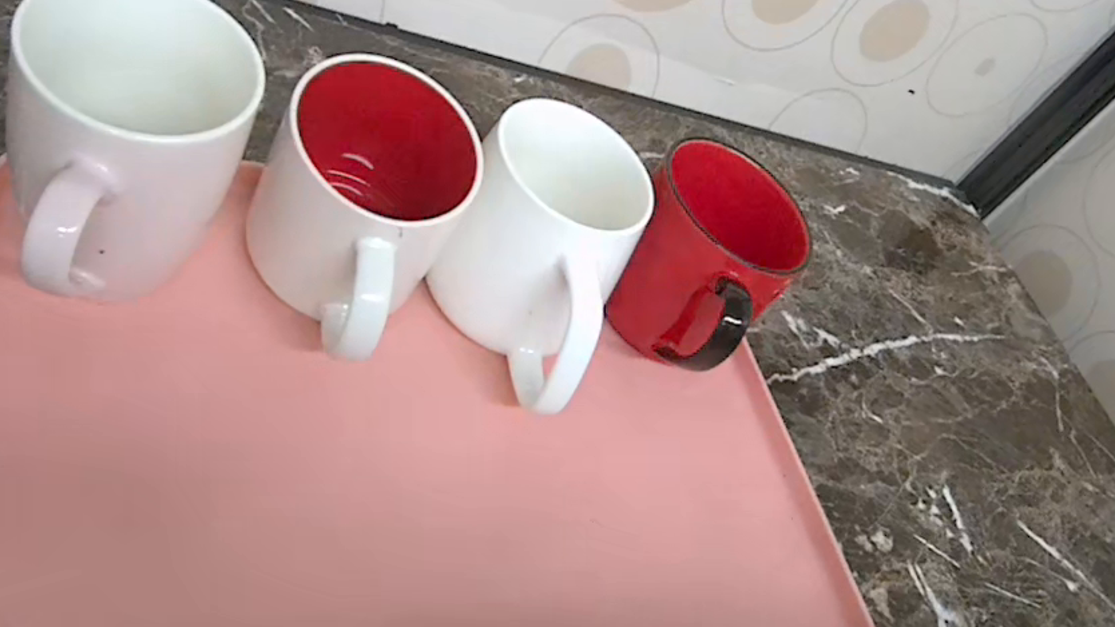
Prompt: Which 3D move takes the handle @ column 352, row 320 to the white-based mug @ column 316, row 230, stated as camera left/right, up/down and forward/back distances? (in centimeters)
Response: left by 1.7 centimetres, up by 3.2 centimetres and forward by 1.1 centimetres

Prompt: To get to the white mug @ column 138, row 79, must the handle move right or left in the picture?
Response: left

Prompt: From this view, does the red mug @ column 717, row 264 appear wider than 20 centimetres? (Y/N)
Response: N

Prompt: I need the image direction: is the handle up or down from the white mug @ column 138, row 79 in this shot?
Response: down

Prompt: Moving the red mug @ column 717, row 264 toward the white mug @ column 138, row 79: is that a move to the left or to the right in this view?
Response: left

